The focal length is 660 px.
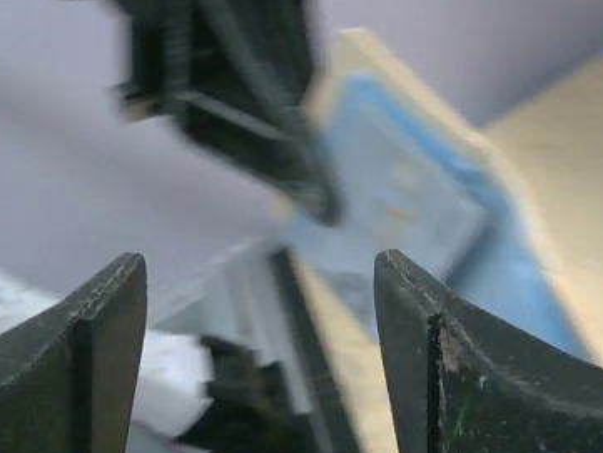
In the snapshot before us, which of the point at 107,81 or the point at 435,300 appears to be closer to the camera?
the point at 435,300

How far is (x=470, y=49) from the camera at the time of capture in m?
0.72

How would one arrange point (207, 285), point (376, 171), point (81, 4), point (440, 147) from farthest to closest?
point (207, 285)
point (81, 4)
point (376, 171)
point (440, 147)

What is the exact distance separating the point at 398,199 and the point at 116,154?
1.779 feet

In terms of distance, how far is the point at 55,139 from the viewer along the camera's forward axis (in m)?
0.68

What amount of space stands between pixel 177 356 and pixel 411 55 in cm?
41.3

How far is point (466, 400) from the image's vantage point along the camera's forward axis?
85mm

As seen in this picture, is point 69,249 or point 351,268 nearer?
point 351,268

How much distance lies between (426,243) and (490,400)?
15.0 cm

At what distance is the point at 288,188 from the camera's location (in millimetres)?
253

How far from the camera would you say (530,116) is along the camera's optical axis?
0.73 meters

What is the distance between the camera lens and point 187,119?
0.27 metres

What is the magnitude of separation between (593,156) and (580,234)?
9.5 centimetres

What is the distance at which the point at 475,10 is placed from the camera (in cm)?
69.9

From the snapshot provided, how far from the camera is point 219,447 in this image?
53.3cm

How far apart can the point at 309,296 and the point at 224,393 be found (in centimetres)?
23.9

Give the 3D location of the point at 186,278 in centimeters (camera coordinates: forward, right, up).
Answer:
(84.4, -14.9, -6.6)

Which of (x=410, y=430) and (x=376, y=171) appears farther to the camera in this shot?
(x=376, y=171)

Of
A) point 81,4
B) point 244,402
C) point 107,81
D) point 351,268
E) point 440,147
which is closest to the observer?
point 440,147

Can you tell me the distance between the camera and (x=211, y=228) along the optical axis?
2.626 ft

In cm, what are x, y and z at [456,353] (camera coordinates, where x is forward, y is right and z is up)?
(9.0, 2.1, -1.7)

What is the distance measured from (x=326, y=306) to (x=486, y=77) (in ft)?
1.04

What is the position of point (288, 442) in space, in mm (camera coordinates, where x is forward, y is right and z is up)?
(592, -13, -191)
